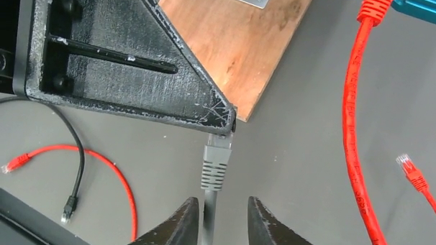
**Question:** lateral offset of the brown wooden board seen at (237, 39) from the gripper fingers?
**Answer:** Right 1.5cm.

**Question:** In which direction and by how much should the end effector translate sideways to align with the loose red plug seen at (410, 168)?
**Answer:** Right 20.4cm.

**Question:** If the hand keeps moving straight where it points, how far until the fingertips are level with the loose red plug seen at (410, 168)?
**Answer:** Around 11.4cm.

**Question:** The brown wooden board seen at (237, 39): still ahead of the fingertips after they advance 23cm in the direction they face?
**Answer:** Yes.

